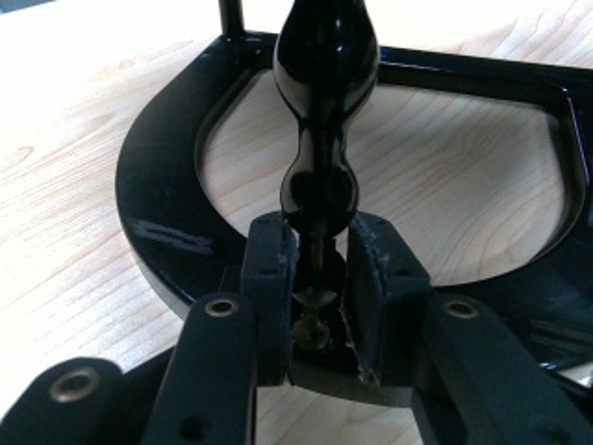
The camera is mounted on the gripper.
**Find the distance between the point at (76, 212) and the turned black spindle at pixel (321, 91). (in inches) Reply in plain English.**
The 3D distance between the point at (76, 212) and the turned black spindle at pixel (321, 91) comes to 6.5 inches.

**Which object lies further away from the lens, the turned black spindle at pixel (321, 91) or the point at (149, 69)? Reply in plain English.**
Depth comparison of the turned black spindle at pixel (321, 91) and the point at (149, 69): the farther is the point at (149, 69).

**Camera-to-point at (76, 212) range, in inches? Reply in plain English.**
The scene depth at the point at (76, 212) is 7.5 inches.

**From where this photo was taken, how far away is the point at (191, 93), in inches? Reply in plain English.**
The depth of the point at (191, 93) is 9.3 inches.

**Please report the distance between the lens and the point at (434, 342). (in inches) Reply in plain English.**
The point at (434, 342) appears at a camera distance of 2.7 inches.

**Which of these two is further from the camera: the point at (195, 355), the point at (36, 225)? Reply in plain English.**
In this photo, of the point at (195, 355) and the point at (36, 225), the more distant one is the point at (36, 225).

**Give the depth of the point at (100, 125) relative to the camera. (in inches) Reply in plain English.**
In this image, the depth of the point at (100, 125) is roughly 9.5 inches.

